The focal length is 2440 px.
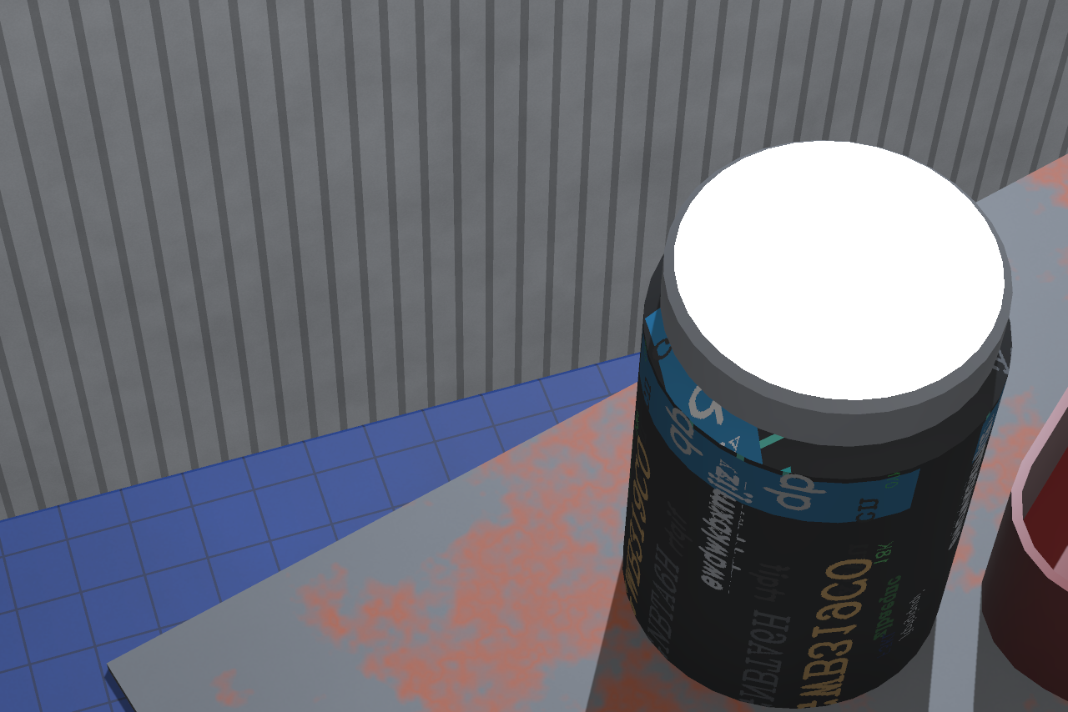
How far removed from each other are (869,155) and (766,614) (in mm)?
102

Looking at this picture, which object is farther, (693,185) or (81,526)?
(693,185)

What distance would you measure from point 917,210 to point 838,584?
8.1cm

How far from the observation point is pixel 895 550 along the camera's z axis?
1.671 feet

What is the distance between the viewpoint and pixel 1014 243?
649 mm

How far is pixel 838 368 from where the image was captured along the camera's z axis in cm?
47.3

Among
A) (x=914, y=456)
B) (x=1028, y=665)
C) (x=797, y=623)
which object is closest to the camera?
(x=914, y=456)

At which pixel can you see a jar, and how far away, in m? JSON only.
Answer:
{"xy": [811, 418], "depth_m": 0.471}

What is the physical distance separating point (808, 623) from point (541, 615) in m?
0.078

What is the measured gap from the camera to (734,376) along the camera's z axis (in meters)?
0.473

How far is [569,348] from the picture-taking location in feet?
4.148

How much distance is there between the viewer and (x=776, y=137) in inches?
46.47

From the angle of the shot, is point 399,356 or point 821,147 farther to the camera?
point 399,356

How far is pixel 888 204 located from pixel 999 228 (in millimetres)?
163

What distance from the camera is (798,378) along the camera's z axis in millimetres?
471

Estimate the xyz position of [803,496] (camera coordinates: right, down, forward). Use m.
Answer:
(0.054, 0.028, 0.488)

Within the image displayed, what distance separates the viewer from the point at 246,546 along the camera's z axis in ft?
1.943

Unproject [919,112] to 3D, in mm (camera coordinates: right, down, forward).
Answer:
(190, -120, 1203)
